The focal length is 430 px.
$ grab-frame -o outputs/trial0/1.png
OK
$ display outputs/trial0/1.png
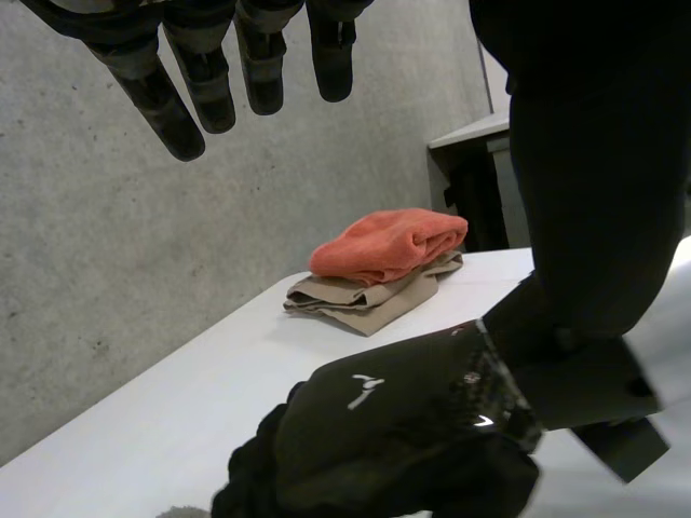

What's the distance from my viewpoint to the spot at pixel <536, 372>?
About 154 mm
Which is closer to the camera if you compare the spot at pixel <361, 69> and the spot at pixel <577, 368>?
The spot at pixel <577, 368>
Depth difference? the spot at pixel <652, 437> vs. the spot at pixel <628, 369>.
About 25 mm
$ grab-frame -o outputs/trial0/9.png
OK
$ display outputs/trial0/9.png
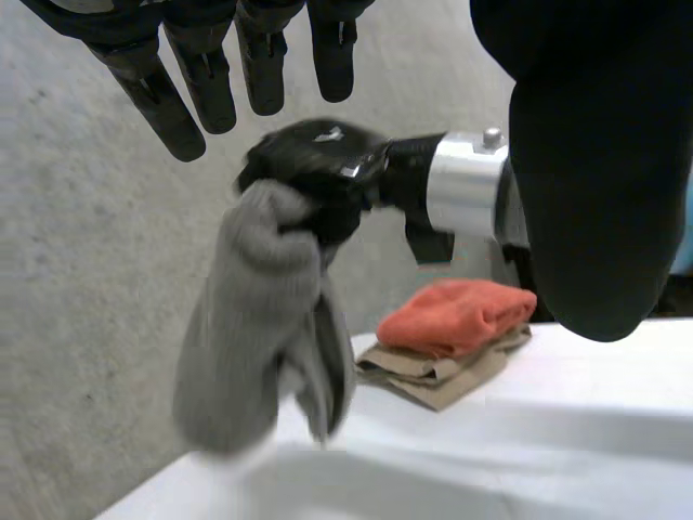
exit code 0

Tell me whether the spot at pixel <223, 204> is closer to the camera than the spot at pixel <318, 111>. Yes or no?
Yes
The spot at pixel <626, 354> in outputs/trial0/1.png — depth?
About 147 mm
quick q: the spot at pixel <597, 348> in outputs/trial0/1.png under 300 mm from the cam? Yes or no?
Yes
